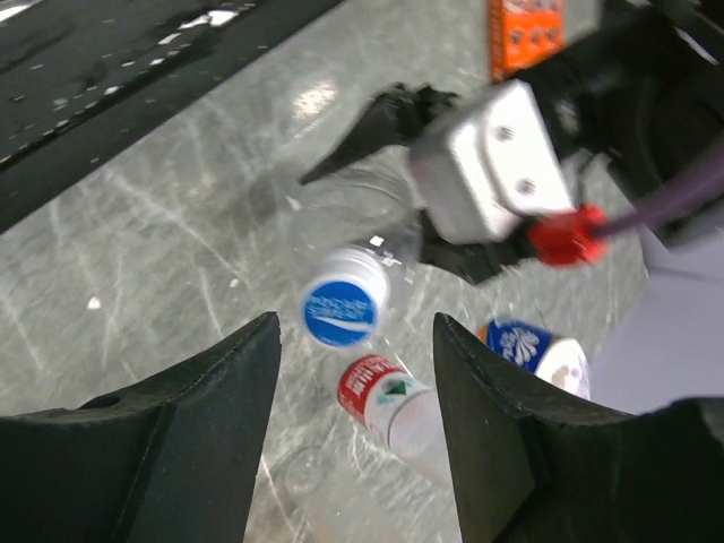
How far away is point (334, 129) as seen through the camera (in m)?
0.410

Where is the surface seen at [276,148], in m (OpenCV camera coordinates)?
(-0.081, -0.104, 0.384)

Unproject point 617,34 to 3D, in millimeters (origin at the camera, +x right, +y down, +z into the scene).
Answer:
(113, -107, 201)

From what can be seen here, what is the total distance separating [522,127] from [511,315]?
20.35 inches

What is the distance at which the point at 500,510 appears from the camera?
70 millimetres

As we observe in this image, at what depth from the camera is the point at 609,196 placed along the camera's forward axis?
709mm

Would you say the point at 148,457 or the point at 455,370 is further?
the point at 455,370

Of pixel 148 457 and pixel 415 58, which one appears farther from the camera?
pixel 415 58

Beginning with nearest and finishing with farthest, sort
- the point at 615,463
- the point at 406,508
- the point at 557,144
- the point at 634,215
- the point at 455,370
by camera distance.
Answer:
the point at 615,463, the point at 455,370, the point at 634,215, the point at 557,144, the point at 406,508

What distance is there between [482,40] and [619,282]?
0.526 m

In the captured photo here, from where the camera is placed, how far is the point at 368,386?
395 mm

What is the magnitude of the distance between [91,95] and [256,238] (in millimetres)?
157

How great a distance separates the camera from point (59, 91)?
0.954 feet

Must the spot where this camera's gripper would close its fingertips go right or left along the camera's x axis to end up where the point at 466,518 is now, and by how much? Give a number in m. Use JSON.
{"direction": "right", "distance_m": 0.026}

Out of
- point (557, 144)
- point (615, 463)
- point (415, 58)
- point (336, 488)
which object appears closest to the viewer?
point (615, 463)

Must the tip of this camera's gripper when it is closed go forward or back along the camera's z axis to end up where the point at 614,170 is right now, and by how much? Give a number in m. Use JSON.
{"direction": "forward", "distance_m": 0.064}

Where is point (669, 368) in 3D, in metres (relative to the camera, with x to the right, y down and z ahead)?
(0.504, 0.167, 0.742)

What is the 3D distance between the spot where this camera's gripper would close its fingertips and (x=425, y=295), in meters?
0.384

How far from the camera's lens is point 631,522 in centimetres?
3.9

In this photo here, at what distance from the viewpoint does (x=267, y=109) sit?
0.372 metres

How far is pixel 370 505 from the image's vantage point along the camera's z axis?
0.555m

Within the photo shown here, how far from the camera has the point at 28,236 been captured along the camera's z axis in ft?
0.982

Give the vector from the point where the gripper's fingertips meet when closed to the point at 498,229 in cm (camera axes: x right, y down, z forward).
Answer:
(4.9, -3.2, 0.3)

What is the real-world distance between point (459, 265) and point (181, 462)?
173 mm

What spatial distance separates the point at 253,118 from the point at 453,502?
1.958 feet

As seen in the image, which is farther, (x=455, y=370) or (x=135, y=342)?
(x=135, y=342)

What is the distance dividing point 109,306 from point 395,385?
23.7 cm
